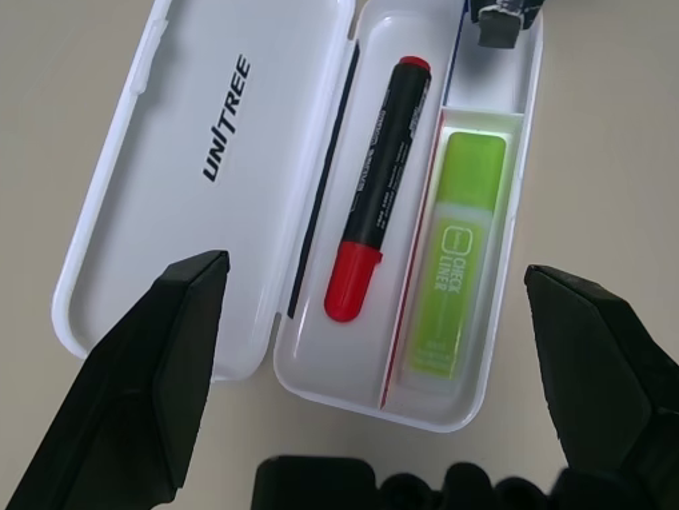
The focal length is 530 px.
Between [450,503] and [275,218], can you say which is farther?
[275,218]

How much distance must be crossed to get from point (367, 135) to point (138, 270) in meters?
0.119

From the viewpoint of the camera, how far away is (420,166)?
0.760 ft

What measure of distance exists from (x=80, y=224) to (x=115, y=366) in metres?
0.096

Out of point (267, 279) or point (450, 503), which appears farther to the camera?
point (267, 279)

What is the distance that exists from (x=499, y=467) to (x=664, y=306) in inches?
3.44

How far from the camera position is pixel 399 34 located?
25.2cm

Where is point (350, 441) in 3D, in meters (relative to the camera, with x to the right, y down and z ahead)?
(0.004, 0.073, 0.207)

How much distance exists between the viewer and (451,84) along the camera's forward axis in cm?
23.9

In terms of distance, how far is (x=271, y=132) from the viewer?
222 millimetres

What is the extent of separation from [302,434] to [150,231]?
99 millimetres

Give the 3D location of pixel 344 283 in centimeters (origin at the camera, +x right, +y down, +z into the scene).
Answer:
(0.2, 1.2, 21.6)

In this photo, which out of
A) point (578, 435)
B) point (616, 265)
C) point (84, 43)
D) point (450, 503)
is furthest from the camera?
point (84, 43)

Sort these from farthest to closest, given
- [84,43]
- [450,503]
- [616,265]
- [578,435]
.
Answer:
[84,43]
[616,265]
[578,435]
[450,503]

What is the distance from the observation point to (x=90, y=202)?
0.531ft

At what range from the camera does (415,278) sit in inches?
8.57

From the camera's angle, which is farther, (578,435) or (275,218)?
(275,218)

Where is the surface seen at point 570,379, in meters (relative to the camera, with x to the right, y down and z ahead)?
(0.044, 0.024, 0.099)

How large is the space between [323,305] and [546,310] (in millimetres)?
123

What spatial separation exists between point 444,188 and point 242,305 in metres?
0.096

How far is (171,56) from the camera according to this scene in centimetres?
18.5

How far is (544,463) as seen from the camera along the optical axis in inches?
7.49

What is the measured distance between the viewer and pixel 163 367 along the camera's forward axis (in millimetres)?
81
